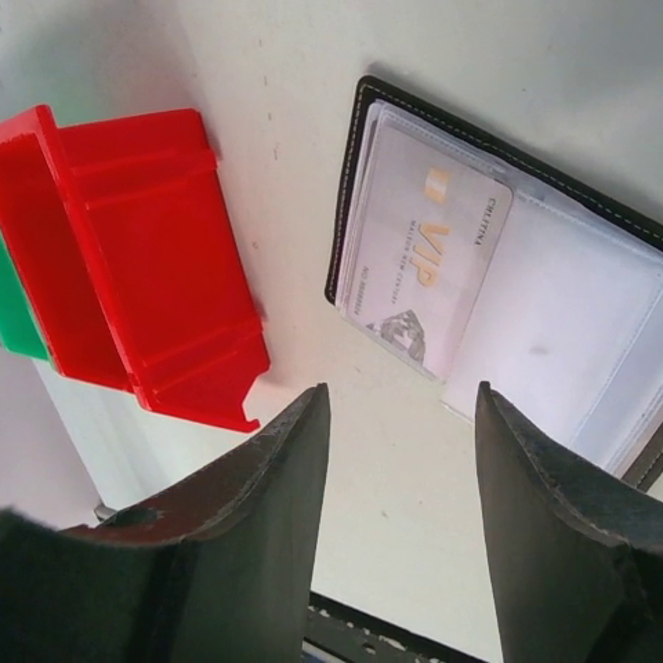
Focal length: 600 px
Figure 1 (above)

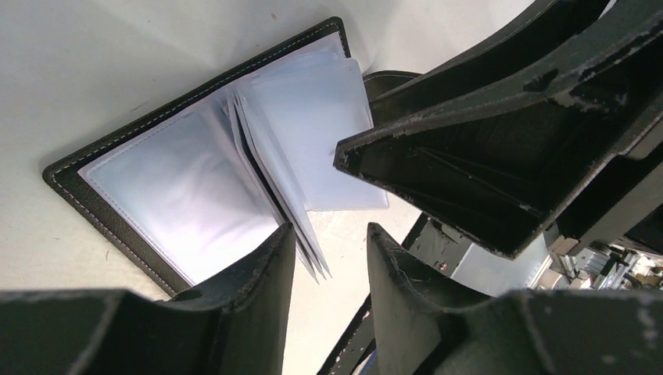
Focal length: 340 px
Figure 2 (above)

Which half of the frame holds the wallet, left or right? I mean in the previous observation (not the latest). right
